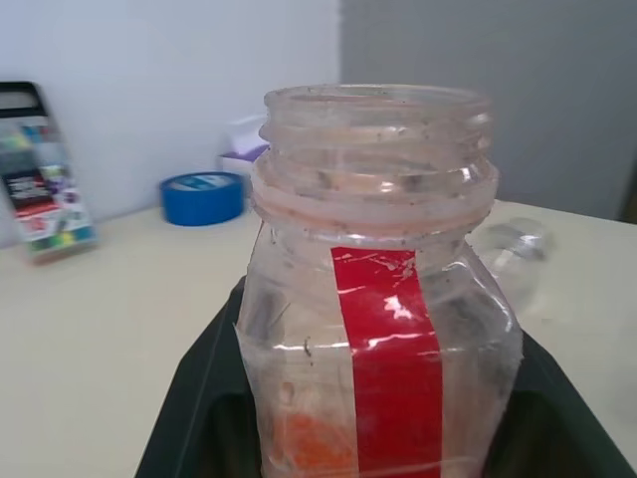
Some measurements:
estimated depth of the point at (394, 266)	6.3 centimetres
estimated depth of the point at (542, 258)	40.3 centimetres
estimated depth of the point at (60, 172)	44.1 centimetres
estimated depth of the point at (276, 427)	6.3 centimetres
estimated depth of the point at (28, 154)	42.7 centimetres
